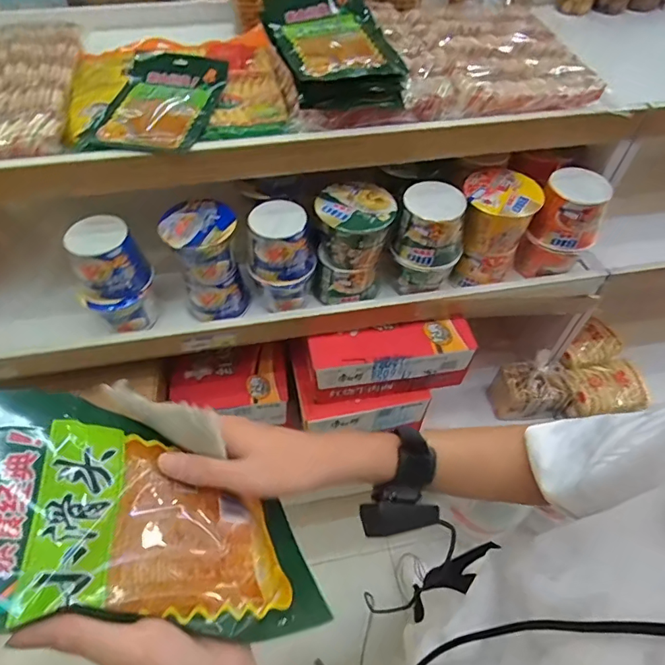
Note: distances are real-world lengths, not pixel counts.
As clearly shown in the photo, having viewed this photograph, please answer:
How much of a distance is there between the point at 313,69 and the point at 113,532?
763 mm

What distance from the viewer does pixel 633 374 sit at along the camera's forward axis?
1225 millimetres

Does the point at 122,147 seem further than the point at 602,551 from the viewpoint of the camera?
Yes

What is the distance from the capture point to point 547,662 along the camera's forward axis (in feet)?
0.99

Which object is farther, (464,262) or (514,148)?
(464,262)

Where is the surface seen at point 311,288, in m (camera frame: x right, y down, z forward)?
(-0.045, -0.092, 0.989)

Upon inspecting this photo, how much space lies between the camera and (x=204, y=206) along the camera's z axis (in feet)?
2.87

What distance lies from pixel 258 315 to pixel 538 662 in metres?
0.77

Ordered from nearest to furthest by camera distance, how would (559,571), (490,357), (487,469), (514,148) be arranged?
(559,571)
(487,469)
(514,148)
(490,357)

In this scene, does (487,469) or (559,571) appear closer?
(559,571)

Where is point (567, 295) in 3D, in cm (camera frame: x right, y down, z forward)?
(50.2, -8.0, 101.5)

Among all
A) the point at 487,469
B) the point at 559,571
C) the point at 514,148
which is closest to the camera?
the point at 559,571

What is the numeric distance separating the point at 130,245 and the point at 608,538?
82.9 centimetres

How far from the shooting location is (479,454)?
0.44m

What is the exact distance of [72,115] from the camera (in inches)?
32.16

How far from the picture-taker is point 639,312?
1427 mm

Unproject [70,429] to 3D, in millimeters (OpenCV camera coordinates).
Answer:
(-188, 69, 341)

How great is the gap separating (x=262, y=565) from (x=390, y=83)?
2.503ft

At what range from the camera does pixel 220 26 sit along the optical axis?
1145 mm

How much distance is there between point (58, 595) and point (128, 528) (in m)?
0.05

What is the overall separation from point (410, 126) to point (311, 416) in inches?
24.24

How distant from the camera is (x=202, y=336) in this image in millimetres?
920

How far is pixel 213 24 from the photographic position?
1.14 meters
